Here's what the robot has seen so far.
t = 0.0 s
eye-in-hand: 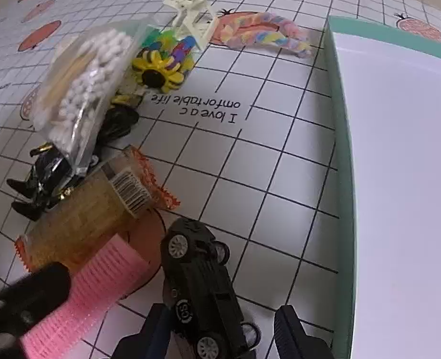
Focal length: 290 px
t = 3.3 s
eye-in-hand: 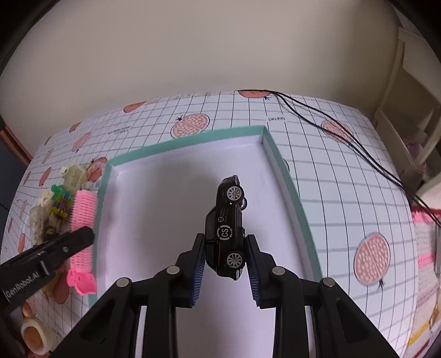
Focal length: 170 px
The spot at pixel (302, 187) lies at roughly 186 mm from the camera.
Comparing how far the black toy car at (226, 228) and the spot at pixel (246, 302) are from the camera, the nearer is the black toy car at (226, 228).
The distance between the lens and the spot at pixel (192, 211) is 187 mm.
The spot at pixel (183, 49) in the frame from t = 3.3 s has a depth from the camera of 254 mm.
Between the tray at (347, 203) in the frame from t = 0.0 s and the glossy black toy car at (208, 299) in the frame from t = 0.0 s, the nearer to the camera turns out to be the glossy black toy car.
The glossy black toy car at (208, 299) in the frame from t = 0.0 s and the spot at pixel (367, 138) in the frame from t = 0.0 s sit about 138 mm from each other.
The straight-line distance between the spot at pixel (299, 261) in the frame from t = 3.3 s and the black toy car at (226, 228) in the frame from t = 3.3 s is 95 mm.
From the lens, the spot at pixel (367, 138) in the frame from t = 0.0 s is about 169 mm away.
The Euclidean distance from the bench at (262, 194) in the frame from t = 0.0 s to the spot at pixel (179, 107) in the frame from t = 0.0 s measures 77 mm.
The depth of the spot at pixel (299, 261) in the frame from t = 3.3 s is 145 mm.
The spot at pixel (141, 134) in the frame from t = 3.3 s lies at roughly 275 mm from the camera.
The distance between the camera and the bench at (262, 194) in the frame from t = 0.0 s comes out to 153 mm.
